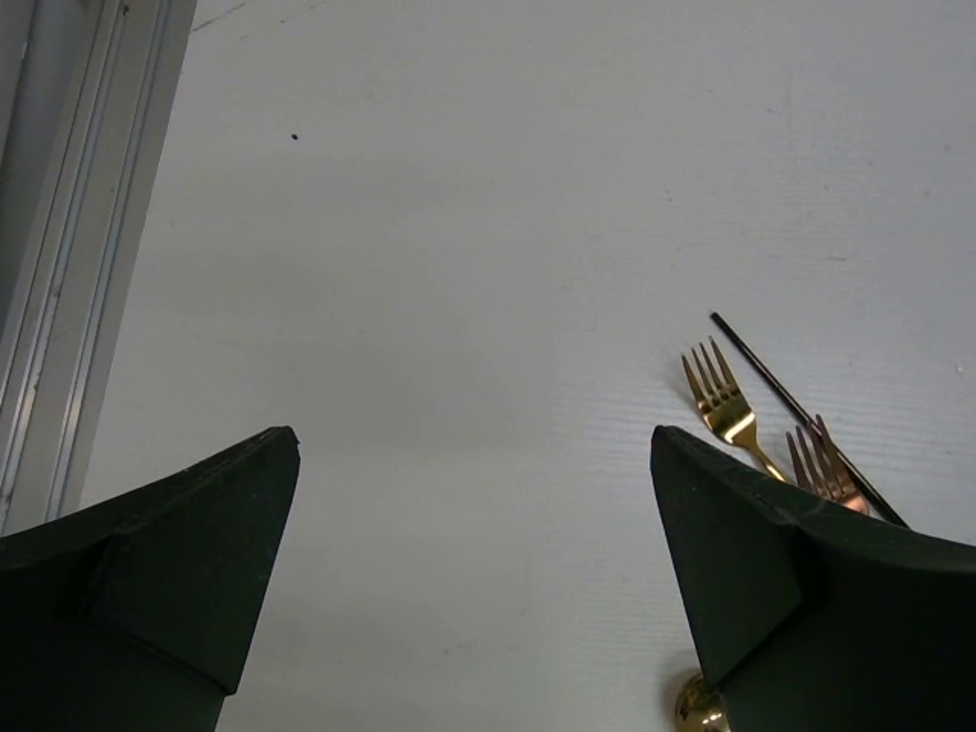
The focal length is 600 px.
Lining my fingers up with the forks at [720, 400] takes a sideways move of 12 centimeters to the right.
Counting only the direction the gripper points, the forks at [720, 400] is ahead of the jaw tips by 10 centimeters.
